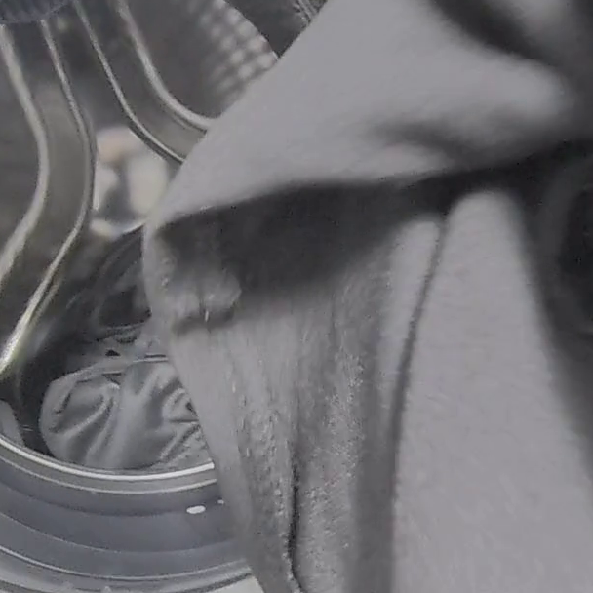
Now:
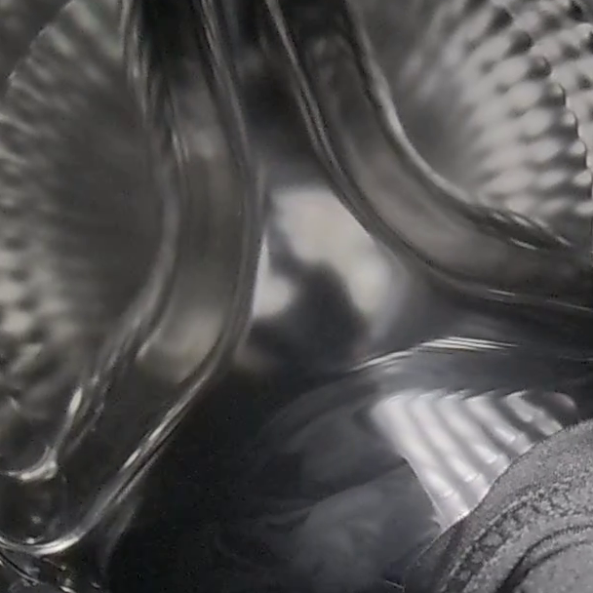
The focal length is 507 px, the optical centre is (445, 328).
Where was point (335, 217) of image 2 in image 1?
[131, 145]
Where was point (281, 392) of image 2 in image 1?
[114, 250]
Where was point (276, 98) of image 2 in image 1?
[92, 85]
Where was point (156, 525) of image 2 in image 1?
[50, 350]
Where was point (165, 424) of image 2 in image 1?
[50, 279]
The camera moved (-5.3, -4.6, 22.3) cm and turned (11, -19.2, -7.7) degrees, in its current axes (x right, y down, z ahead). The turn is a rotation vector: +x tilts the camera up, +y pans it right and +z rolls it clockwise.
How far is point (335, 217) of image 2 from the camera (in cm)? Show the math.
Same point in image 1: (131, 145)
Lens distortion: too large to triangulate
Depth by eye ≈ 22.4 cm
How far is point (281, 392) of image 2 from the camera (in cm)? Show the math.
Same point in image 1: (114, 250)
Lens distortion: too large to triangulate
Depth by eye ≈ 24.8 cm
